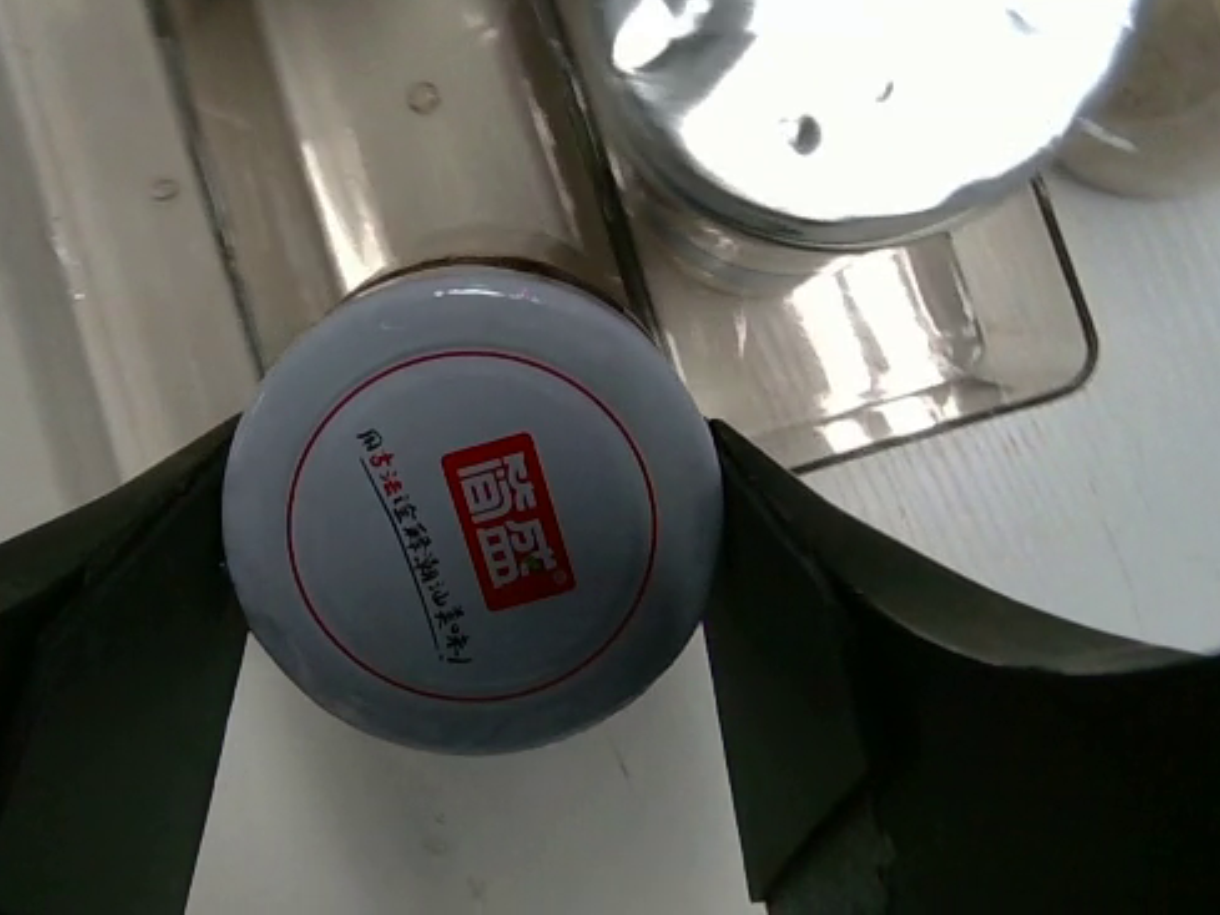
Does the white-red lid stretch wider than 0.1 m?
No.
